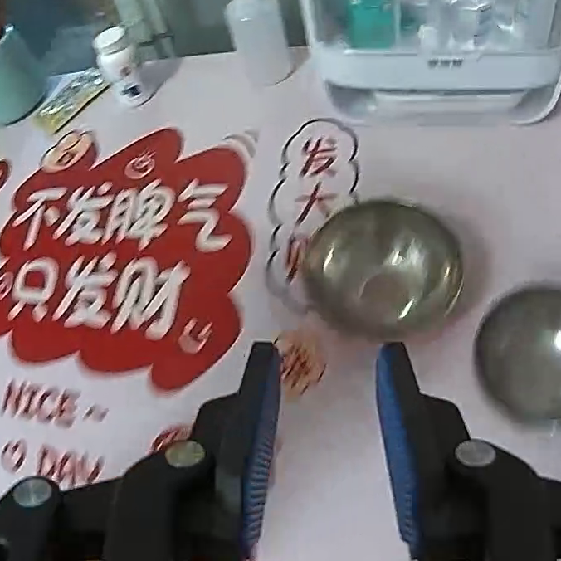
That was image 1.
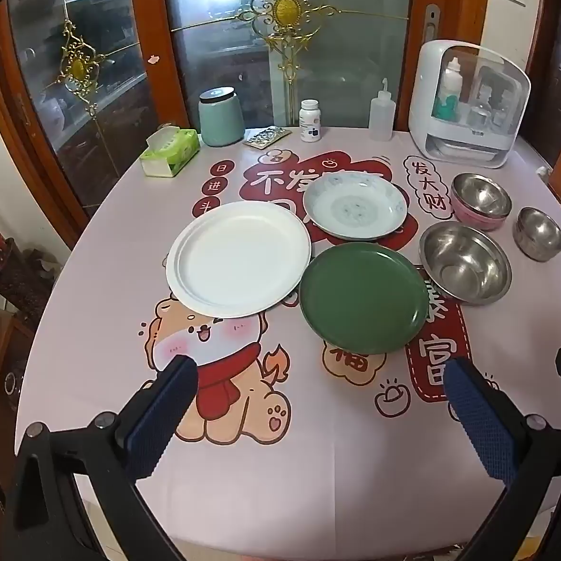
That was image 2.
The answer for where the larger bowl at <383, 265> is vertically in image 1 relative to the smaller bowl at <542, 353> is up.
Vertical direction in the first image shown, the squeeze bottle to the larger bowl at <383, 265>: down.
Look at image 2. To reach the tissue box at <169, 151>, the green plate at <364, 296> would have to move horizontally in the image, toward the left.
